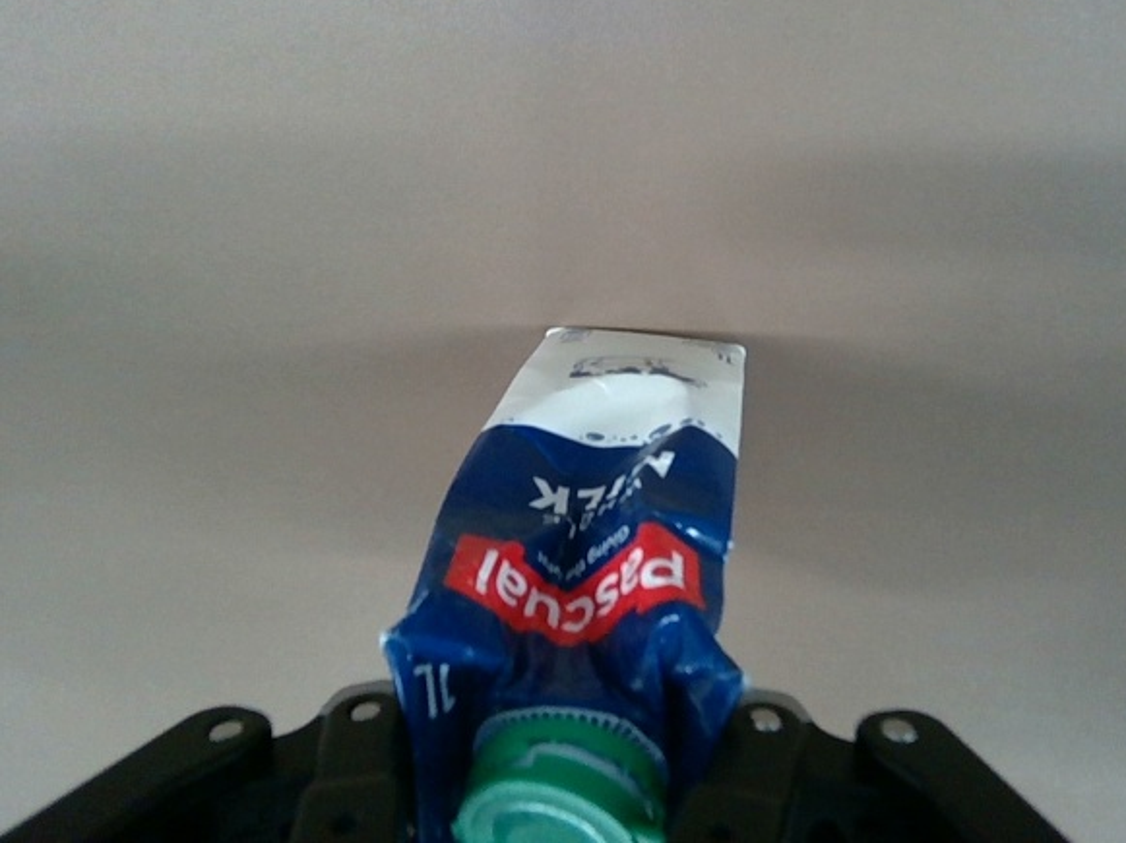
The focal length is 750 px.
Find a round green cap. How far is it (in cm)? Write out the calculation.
Location: (557, 776)
Edges: (469, 776), (661, 776)
Size in pixels = 661 - 469 = 192 px
Real size ≈ 2.6 cm
Distance = focal length * real size / size in pixels = 750 * 2.6 / 192 = 10.2 cm
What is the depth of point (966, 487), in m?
0.295
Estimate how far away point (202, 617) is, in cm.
36.2
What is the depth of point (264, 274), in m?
0.284
